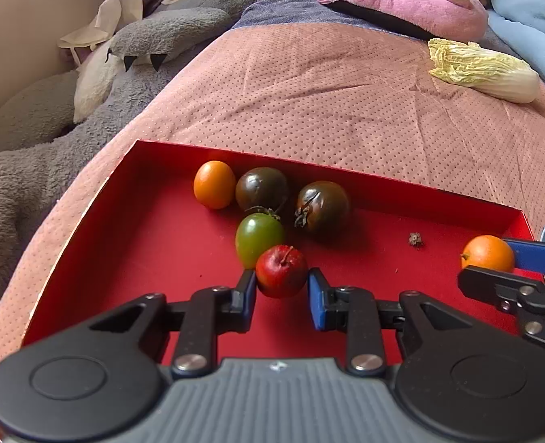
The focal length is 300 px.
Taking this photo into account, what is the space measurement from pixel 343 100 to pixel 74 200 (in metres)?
0.29

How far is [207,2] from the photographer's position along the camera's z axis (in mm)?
846

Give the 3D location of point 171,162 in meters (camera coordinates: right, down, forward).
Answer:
(-0.079, -0.046, 0.224)

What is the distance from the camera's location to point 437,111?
310 millimetres

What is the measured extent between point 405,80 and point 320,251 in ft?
0.95

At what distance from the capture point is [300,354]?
6.39 inches

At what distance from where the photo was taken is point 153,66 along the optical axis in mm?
611

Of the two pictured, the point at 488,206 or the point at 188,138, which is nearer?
the point at 488,206

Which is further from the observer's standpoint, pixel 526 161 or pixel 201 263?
pixel 526 161

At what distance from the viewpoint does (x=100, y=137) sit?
57.0 centimetres

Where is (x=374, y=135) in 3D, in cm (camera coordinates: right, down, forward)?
(10.2, -8.5, 27.9)

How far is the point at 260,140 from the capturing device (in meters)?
0.26

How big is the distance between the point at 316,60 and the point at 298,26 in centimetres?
12.8

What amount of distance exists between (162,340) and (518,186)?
36.3 centimetres

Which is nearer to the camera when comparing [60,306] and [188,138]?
[60,306]

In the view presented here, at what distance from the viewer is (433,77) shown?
0.36 metres

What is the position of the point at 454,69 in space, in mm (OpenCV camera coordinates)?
(274, -224, 350)

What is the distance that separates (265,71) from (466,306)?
313mm

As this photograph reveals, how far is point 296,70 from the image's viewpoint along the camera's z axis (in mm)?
327

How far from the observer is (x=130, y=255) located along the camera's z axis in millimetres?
190

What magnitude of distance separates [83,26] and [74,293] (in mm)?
1189

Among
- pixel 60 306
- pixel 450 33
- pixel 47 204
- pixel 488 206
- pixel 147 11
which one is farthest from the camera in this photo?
pixel 147 11

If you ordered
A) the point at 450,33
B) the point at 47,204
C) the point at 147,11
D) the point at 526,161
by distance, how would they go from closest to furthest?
the point at 526,161, the point at 450,33, the point at 47,204, the point at 147,11
